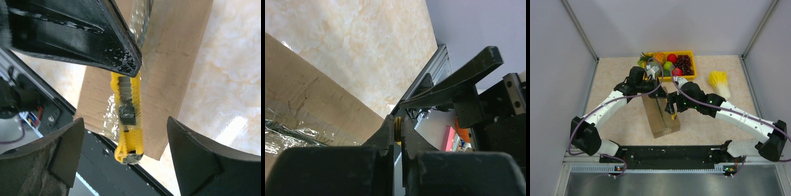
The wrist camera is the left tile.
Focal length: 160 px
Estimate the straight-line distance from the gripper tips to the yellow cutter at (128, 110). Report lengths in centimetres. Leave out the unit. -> 1.4
